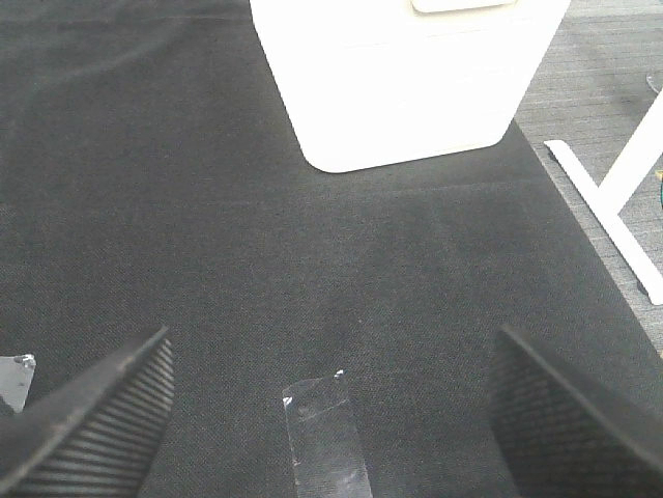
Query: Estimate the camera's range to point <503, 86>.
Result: 0.447 m
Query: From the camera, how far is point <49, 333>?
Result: 0.380 m
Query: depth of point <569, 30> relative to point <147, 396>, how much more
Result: 1.882 m
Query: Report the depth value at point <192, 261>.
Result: 0.425 m
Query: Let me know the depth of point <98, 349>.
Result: 0.375 m
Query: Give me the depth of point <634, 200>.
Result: 1.412 m
